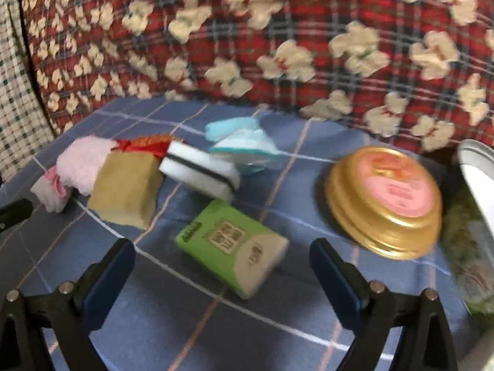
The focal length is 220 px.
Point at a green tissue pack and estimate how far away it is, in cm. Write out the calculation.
Location: (231, 246)
Edges: (210, 271), (253, 219)
Size in pixels = sqrt((253 - 210)^2 + (271 - 219)^2) = 67 px
Physical size: about 4.9 cm
Distance = focal length * physical size / size in pixels = 220 * 4.9 / 67 = 16.1 cm
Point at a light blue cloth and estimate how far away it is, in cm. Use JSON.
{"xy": [242, 141], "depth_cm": 16.2}
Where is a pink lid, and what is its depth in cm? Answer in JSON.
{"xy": [386, 203], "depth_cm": 12.7}
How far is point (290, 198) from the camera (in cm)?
20.6
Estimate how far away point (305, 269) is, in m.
0.15
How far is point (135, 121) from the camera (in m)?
0.37
